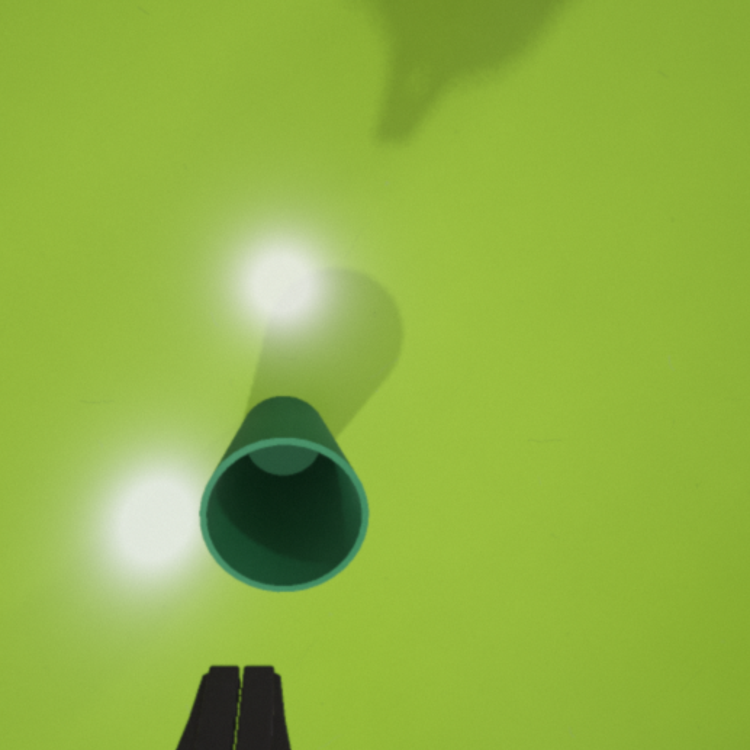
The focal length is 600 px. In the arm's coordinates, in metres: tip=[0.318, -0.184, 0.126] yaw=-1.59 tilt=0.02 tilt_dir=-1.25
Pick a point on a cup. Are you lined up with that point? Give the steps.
Cup: pixel (283, 501)
Spot straight below the gripper: (264, 411)
Gap right in the image ≈ 0.010 m
Gap up in the image ≈ -0.047 m
Image right, in the arm's axes = (cos(yaw), sin(yaw)) = (cos(-1.59), sin(-1.59)) = (-0.019, -1.000)
Image up, in the arm's axes = (-sin(yaw), cos(yaw)) = (1.000, -0.019)
Move = gap right × image right + gap up × image up = 0.010 × (-0.019, -1.000) + (-0.047) × (1.000, -0.019) = (-0.047, -0.009) m
Goal = tip + move = (0.318, -0.184) + (-0.047, -0.009) = (0.271, -0.193) m
Length of the move = √((-0.047)² + (-0.009)²) = 0.048 m
Lined up (within 0.02 m)? 0.048 ≥ 0.02, so no
